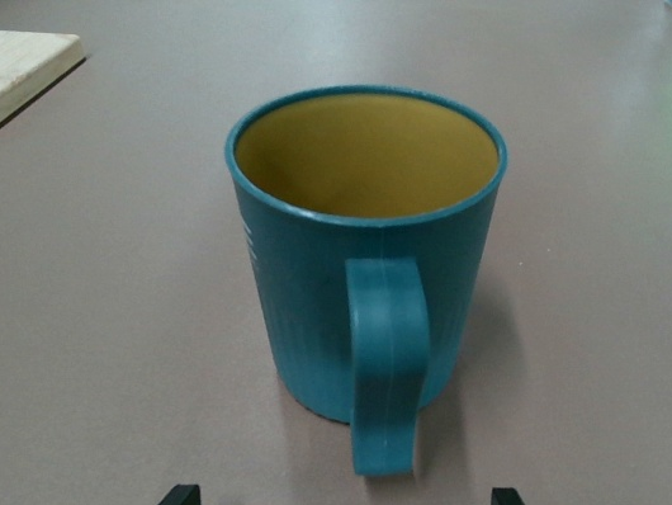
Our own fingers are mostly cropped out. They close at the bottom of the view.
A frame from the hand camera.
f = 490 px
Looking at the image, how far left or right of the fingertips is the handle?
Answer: 0.5 inches right
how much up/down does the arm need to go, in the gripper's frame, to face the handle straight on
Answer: 2.1 inches up
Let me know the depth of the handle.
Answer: 4.5 inches
